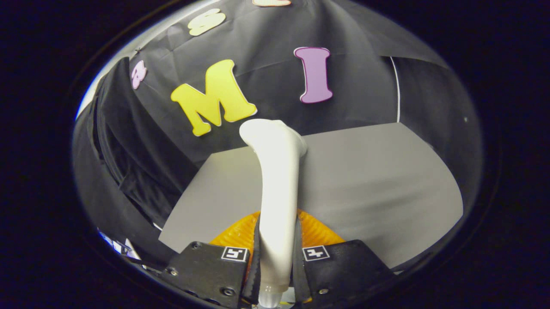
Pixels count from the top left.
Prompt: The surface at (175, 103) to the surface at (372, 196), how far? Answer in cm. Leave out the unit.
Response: 76.4

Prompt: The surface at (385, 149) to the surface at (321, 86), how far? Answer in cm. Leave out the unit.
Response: 41.4

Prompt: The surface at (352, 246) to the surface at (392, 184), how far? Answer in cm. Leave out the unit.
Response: 15.4

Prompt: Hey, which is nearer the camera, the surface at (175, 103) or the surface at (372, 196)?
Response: surface at (372, 196)

